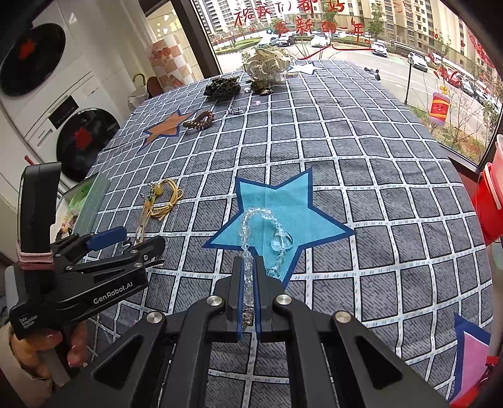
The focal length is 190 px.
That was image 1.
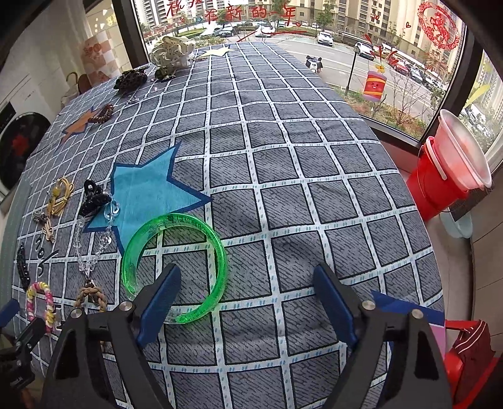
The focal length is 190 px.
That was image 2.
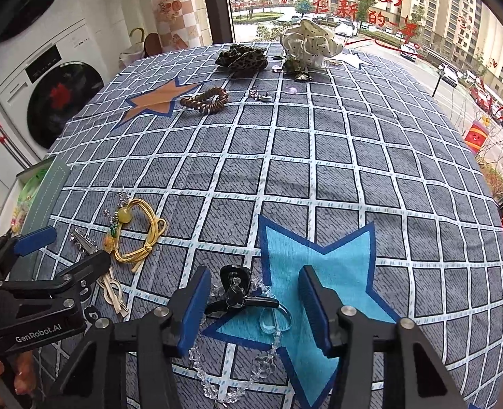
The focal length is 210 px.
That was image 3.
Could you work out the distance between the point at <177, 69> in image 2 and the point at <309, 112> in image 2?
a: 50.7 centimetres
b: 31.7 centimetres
b
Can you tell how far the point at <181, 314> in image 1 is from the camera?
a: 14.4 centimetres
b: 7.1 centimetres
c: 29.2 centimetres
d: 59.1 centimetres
b
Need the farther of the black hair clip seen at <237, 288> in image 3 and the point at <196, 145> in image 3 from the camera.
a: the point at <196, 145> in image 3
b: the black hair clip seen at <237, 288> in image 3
a
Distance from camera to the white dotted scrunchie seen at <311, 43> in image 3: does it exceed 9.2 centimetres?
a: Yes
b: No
a
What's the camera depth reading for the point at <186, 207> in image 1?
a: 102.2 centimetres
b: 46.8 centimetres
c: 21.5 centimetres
c
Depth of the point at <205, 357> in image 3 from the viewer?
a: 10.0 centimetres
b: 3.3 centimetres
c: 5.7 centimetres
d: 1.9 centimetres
a
